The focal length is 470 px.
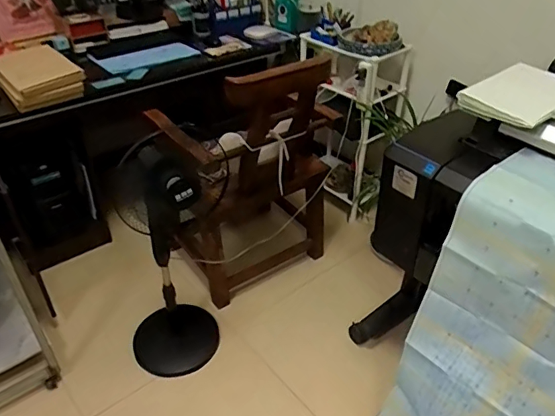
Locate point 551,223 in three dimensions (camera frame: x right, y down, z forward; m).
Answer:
(0.598, 0.033, 1.033)

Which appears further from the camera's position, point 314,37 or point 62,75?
point 314,37

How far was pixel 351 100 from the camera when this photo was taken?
1897mm

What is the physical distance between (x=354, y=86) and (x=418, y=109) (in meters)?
0.372

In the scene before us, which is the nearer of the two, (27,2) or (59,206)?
(27,2)

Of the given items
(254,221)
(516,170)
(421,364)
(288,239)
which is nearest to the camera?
(516,170)

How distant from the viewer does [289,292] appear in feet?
6.595

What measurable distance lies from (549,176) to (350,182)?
120.7cm

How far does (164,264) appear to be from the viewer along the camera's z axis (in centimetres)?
159.5

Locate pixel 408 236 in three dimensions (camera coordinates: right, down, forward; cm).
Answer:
(37.9, 8.3, 137.2)

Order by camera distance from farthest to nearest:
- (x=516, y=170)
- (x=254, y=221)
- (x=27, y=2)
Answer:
(x=254, y=221) → (x=27, y=2) → (x=516, y=170)

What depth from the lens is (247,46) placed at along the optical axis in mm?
2073

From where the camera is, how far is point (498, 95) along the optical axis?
125.8 centimetres

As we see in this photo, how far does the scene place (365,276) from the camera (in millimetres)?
2033

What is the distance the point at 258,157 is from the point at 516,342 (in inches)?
37.06

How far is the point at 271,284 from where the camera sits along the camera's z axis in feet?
6.683

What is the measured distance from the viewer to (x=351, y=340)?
5.962 feet

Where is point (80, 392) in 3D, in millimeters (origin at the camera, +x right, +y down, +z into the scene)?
(-702, 660, 1693)

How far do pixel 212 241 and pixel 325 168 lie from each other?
530mm

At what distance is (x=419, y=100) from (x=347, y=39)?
0.433 m

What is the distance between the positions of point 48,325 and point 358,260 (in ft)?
4.298

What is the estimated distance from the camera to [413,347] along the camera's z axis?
136.1cm

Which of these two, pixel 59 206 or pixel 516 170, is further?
pixel 59 206
